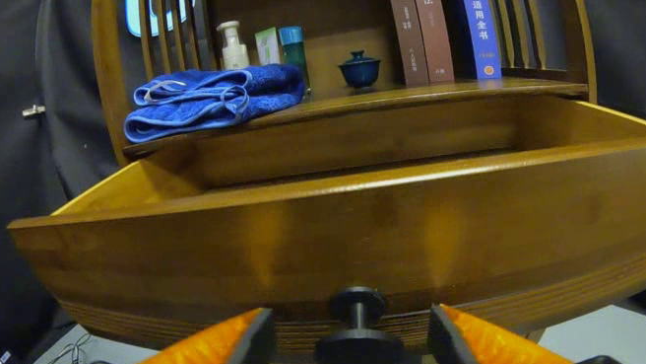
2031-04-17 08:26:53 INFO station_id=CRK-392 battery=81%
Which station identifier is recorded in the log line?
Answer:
CRK-392
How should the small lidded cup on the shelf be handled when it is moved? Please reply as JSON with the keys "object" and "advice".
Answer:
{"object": "small lidded cup", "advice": "Grip the body gently and keep it upright so that the lid does not slide off."}
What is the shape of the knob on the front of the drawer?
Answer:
The knob is round, with a disc-like face.
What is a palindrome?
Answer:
A palindrome is a word or phrase that reads the same forwards and backwards.
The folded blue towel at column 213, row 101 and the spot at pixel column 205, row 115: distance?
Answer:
0.7 inches
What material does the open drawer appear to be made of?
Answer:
The open drawer appears to be made of wood.
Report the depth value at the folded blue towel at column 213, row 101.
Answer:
11.8 inches
